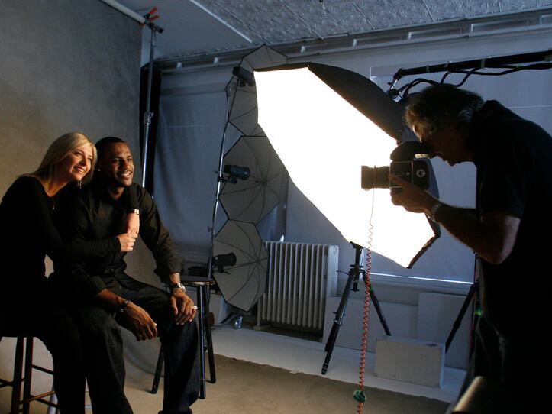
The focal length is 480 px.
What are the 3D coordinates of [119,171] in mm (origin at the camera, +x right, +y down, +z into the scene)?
(-697, -158, 2112)

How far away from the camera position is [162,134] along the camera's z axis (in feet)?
16.3

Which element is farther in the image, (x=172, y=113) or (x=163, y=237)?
(x=172, y=113)

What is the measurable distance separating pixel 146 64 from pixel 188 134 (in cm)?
80

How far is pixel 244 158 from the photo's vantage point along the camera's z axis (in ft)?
12.7

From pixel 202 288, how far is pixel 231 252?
1315 mm

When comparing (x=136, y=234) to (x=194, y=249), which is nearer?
(x=136, y=234)

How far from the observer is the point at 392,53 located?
12.5 feet

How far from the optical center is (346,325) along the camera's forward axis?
12.0 feet

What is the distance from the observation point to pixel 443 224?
1136mm

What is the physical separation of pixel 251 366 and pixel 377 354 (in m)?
0.79

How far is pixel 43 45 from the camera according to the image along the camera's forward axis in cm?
280

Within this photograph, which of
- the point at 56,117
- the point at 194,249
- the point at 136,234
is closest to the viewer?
the point at 136,234

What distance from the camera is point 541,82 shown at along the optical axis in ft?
10.9

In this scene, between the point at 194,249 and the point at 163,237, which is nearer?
the point at 163,237

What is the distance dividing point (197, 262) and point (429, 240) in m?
3.51

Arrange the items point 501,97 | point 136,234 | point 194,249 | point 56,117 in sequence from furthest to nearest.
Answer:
point 194,249, point 501,97, point 56,117, point 136,234

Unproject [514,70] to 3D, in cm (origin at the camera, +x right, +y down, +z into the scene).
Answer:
(69, -39, 139)

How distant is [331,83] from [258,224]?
316cm

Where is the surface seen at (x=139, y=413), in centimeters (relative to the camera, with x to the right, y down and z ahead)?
(-62, 94, 216)

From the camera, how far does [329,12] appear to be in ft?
11.3

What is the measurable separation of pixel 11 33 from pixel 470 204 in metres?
3.15

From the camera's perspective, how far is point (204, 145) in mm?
4691
